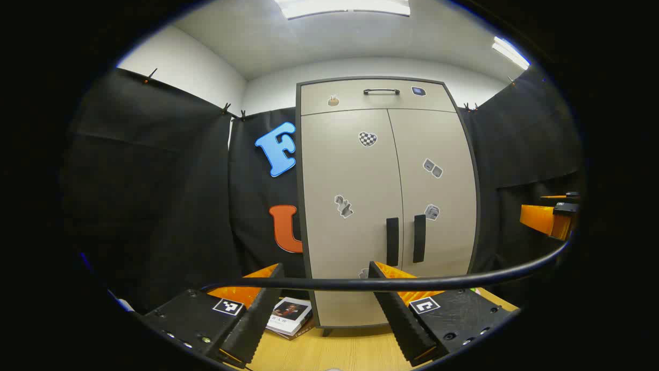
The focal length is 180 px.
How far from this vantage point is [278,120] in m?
0.970

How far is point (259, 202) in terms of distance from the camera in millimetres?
892

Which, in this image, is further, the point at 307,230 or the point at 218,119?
the point at 218,119

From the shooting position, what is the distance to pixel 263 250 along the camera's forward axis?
2.818 feet

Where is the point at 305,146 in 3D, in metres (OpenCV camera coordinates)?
(-0.061, -0.116, 0.434)

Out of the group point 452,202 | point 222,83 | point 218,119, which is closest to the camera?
point 452,202

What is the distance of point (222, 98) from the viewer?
1.143 meters

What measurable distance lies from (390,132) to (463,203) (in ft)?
1.006

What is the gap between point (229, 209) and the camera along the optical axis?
0.862 metres

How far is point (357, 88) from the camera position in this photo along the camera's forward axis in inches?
17.41

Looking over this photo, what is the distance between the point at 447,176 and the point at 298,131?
432mm

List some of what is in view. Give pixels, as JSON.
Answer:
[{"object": "wooden table", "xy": [336, 355]}]

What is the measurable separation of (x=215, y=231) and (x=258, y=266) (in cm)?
35.9

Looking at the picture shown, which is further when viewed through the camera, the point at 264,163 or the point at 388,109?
the point at 264,163

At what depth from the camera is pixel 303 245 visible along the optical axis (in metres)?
0.412

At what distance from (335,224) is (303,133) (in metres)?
0.280

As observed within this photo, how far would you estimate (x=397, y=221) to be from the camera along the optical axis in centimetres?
36.5

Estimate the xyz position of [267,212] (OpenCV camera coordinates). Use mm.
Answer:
(-341, 169, 887)
